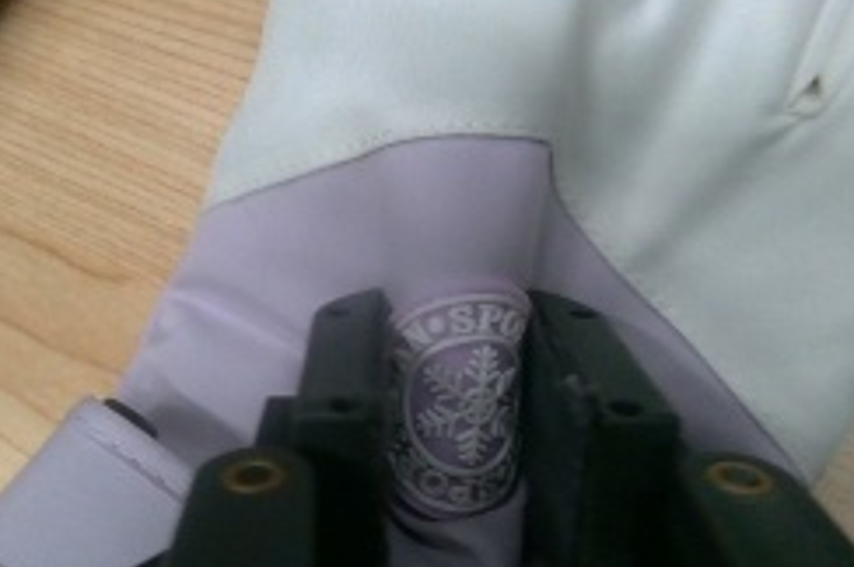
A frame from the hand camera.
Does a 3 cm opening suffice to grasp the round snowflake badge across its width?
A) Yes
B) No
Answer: A
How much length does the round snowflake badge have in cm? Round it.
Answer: 3 cm
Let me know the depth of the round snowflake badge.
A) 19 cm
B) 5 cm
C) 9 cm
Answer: C
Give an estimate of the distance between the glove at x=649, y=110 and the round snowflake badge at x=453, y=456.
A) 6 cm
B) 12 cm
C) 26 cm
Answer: A
